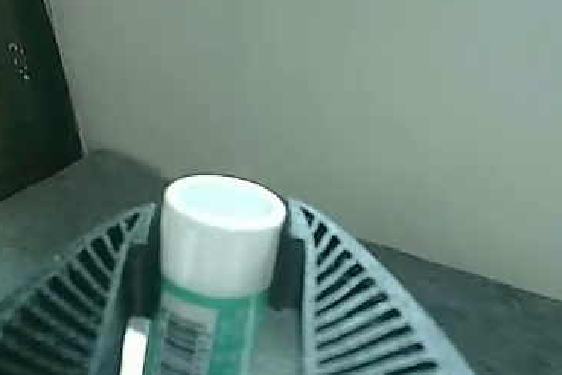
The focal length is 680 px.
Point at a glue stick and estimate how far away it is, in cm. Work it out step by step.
Location: (221, 221)
Edges: (158, 314), (256, 326)
Size in the image = √((256 - 158)² + (326 - 314)²) = 99 px
Real size ≈ 1.7 cm
Distance from the camera = focal length · real size / size in the image = 680 · 1.7 / 99 = 11.7 cm
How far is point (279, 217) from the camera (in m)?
0.122
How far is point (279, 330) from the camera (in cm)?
44.5
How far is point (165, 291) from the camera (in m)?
0.120
